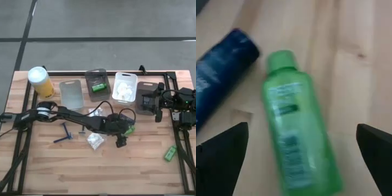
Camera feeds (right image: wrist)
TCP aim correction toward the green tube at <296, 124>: Left by 0.5 centimeters, then up by 0.6 centimeters
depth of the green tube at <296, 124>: 10.3 centimeters
